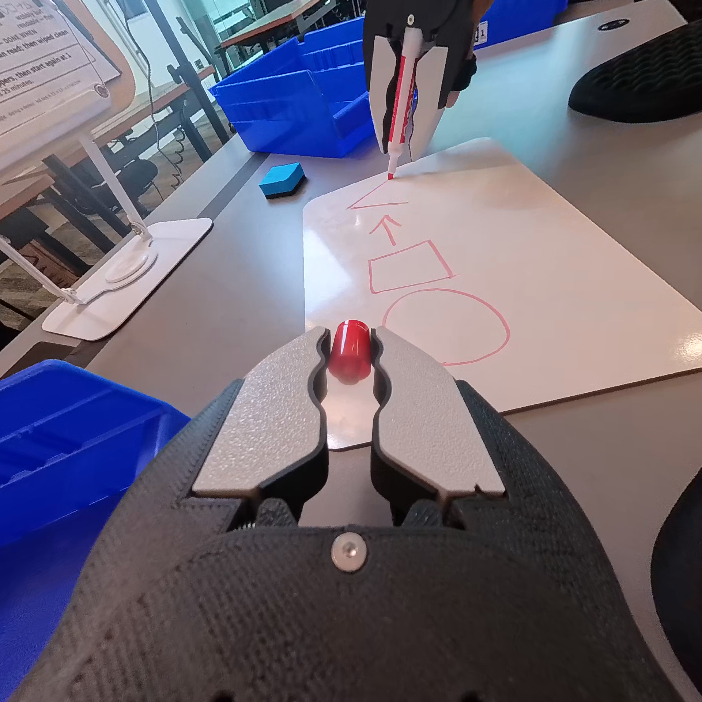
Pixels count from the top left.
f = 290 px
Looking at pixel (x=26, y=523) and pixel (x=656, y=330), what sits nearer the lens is pixel (x=656, y=330).
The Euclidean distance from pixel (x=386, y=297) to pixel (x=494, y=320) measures 8 cm.
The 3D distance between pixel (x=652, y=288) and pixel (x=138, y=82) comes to 601 cm.
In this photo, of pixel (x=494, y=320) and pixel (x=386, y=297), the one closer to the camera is pixel (x=494, y=320).
